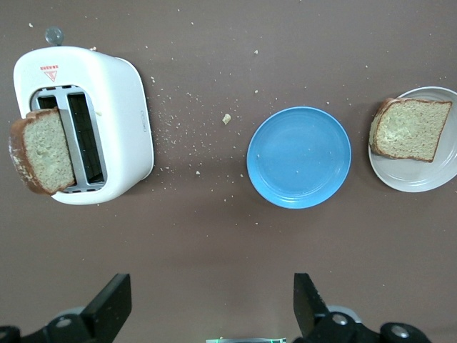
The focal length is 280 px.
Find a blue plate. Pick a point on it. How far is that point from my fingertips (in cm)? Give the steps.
Where the fingertips would meet: pixel (213, 279), depth: about 16.4 cm
Blue plate: pixel (298, 156), depth: about 54.1 cm
Ahead = object depth - fingertip depth = 54.1 - 16.4 = 37.7 cm
Right of the fingertips: about 14.3 cm
Down from the fingertips: about -9.7 cm
Total distance = sqrt(ahead^2 + right^2 + down^2) = sqrt(37.7^2 + 14.3^2 + (-9.7)^2) = 41.5 cm
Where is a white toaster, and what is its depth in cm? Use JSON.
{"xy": [125, 106], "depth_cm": 42.1}
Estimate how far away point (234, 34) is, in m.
0.492
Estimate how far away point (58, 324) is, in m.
0.101
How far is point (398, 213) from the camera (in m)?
0.573
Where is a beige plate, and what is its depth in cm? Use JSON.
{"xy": [428, 176], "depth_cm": 54.3}
